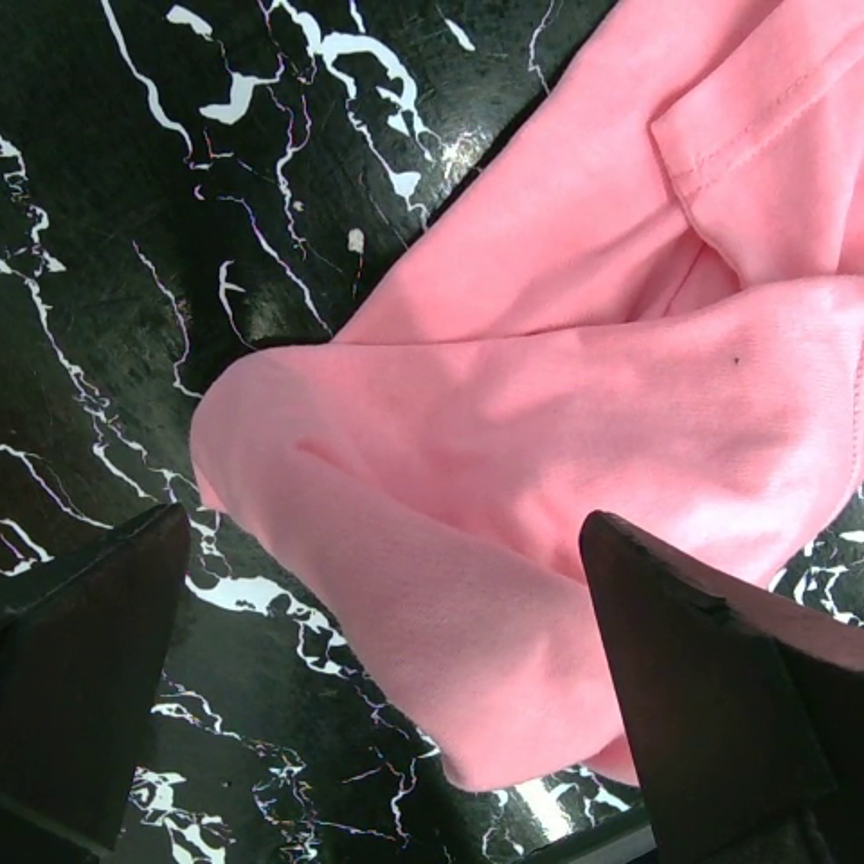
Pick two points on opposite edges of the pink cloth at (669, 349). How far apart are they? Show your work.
Physical span ≈ 13.5 cm
Edges: (495, 162), (828, 519)
Apparent span = √((828 - 495)² + (519 - 162)²) = 488 px
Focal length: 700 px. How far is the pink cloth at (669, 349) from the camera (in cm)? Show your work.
Distance = focal length × physical span / apparent span = 700 × 13.5 / 488 = 19.4 cm
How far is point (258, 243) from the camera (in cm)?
19.8
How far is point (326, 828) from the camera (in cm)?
28.1
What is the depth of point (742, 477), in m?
0.18
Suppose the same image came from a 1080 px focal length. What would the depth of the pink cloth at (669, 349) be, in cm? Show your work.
Distance = focal length × physical span / apparent span = 1080 × 13.5 / 488 = 29.9 cm
